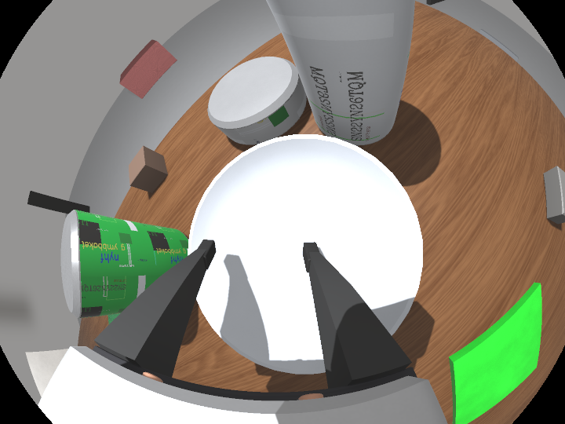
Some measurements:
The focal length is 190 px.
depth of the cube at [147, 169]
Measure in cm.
17.1 cm.
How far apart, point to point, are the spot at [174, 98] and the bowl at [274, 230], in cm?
185.0 cm.
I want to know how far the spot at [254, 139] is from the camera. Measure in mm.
147 mm.
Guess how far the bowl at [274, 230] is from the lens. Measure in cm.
13.6 cm.
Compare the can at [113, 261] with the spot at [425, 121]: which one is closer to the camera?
The can at [113, 261].
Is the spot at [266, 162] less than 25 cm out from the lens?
Yes.
